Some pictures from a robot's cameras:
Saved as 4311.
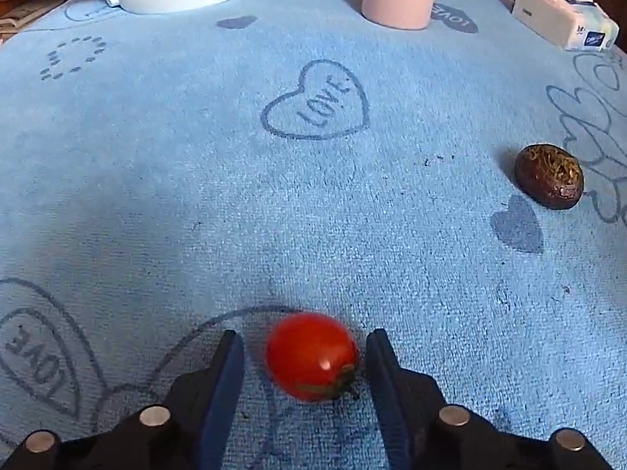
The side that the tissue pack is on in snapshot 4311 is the right.
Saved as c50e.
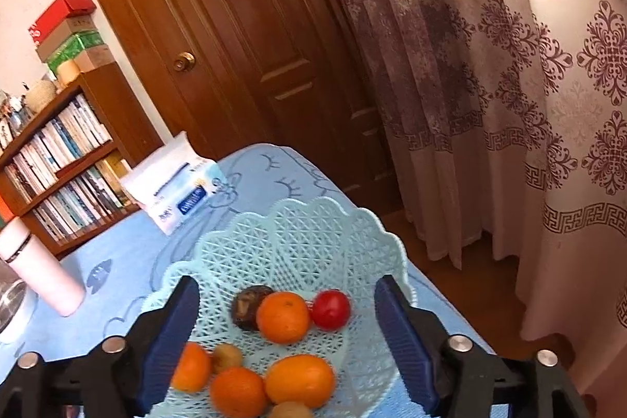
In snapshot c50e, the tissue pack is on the left.
